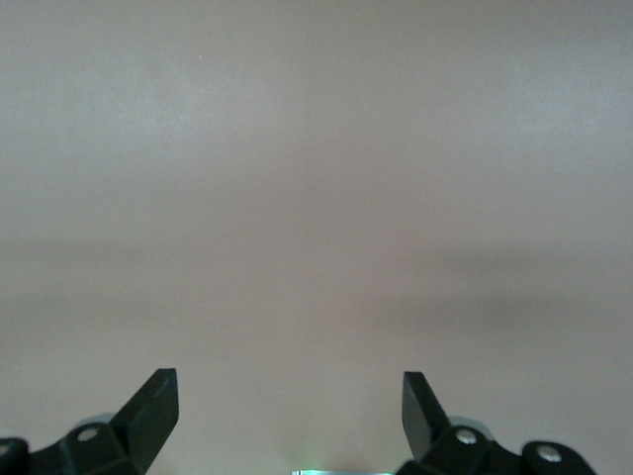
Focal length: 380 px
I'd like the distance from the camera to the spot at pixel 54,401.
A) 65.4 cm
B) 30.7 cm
A)
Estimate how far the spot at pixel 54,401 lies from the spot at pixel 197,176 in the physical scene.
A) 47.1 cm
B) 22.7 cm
A)
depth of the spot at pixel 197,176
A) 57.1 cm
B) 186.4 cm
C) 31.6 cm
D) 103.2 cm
A)
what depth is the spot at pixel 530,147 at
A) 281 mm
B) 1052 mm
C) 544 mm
C)
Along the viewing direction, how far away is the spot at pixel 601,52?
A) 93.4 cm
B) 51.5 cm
B)
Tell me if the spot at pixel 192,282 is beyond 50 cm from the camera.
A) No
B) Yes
B)
